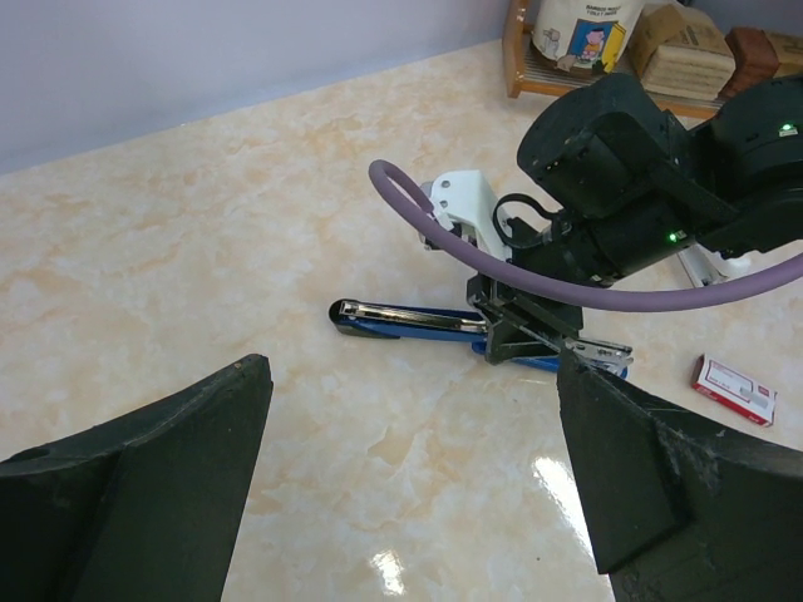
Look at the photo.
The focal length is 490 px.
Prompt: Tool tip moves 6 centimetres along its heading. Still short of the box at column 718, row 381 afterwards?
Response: yes

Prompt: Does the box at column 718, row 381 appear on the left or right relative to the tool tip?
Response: right

